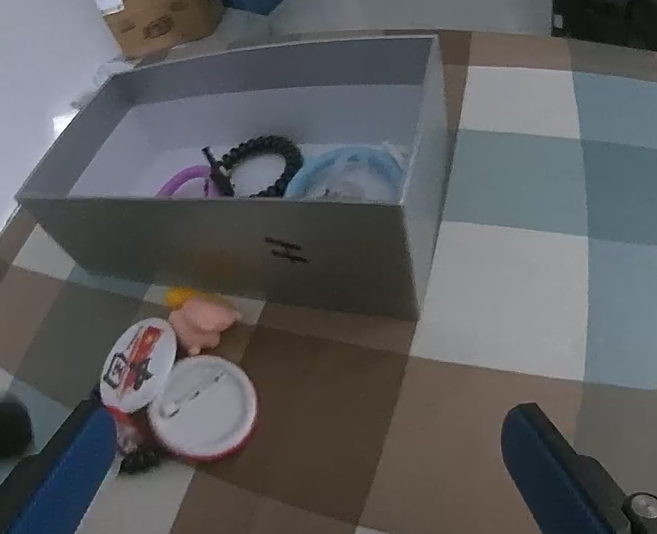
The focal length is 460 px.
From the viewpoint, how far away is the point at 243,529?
0.456ft

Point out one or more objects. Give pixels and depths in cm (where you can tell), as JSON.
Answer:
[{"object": "pale blue ring", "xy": [348, 170]}, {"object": "cardboard box", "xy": [164, 1], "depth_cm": 95.2}, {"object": "printed white badge", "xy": [138, 362], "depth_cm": 16.6}, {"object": "pink ring", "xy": [182, 179]}, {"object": "upturned red-rimmed badge", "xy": [206, 411], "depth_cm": 16.0}, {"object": "black bead bracelet", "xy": [262, 159]}]

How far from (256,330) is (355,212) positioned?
0.260 feet

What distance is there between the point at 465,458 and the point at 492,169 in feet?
0.429

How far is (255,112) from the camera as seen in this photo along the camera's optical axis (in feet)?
0.761

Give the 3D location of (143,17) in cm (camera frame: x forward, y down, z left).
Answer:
(97.8, -63.0, 45.9)

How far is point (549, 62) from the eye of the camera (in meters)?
0.241

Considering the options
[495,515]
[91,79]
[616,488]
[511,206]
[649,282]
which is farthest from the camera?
[91,79]

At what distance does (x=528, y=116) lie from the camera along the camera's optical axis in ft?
0.719

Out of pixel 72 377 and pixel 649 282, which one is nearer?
pixel 649 282

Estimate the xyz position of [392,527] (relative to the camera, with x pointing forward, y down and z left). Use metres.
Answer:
(0.130, 0.083, -0.021)

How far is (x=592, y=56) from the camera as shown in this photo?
0.236 meters

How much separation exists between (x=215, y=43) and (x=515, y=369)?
113.2 cm

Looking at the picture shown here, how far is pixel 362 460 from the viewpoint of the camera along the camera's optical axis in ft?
0.477

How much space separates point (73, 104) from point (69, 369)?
1.080m

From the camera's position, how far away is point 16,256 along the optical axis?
25.7 cm

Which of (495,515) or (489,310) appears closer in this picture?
(495,515)

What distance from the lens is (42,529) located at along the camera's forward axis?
6.3 centimetres
